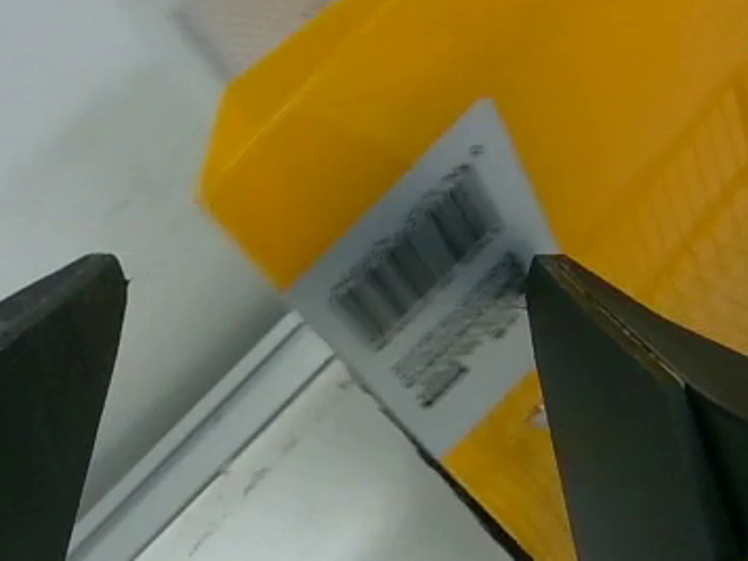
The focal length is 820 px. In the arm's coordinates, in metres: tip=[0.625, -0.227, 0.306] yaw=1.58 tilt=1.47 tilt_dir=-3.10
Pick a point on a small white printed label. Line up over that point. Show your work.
Small white printed label: at (417, 301)
Going straight down, the gripper lands at: (509, 526)
Offset right in the picture ≈ 0.018 m, ignoring height (the point only appears left of the landing spot because of the viewpoint)
Offset up in the picture ≈ -0.012 m, ignoring height (the point only appears above the landing spot because of the viewpoint)
Picture right, in the arm's axes = (cos(yaw), sin(yaw)) = (cos(1.58), sin(1.58)) = (-0.009, 1.000)
Picture up, in the arm's axes = (-sin(yaw), cos(yaw)) = (-1.000, -0.009)
Move = offset right × picture right + offset up × picture up = 0.018 × (-0.009, 1.000) + (-0.012) × (-1.000, -0.009) = (0.012, 0.018) m
Goal = tip + move = (0.625, -0.227) + (0.012, 0.018) = (0.637, -0.209) m
Length of the move = √(0.012² + 0.018²) = 0.022 m
Lined up already (within 0.02 m)? 0.022 ≥ 0.02, so no
